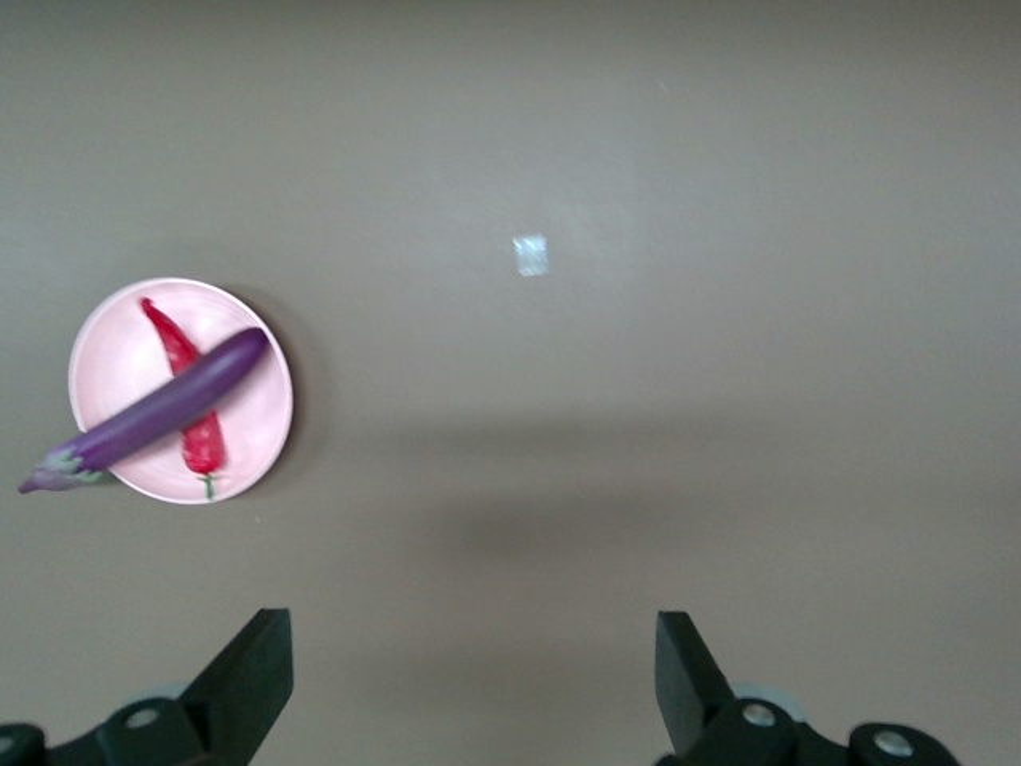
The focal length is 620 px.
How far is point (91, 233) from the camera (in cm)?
54.9
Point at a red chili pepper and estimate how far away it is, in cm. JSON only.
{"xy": [203, 450], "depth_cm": 55.4}
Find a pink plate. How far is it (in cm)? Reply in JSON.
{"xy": [118, 359], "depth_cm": 55.6}
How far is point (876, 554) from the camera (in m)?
0.542
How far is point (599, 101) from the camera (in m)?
0.506
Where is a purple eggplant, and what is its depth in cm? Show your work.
Location: (176, 406)
Edges: (37, 489), (268, 343)
Apparent span = √((268 − 37)² + (489 − 343)²) = 273 px
Physical span ≈ 23.5 cm
Depth = focal length × physical span / apparent span = 620 × 23.5 / 273 = 53.4 cm
